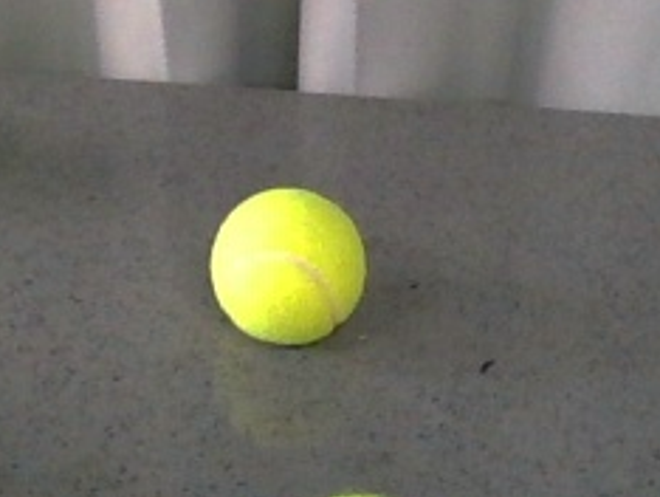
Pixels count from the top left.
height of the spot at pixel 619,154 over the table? 0 millimeters.
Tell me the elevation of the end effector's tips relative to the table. 275 millimeters.
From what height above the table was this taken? 345 millimeters.
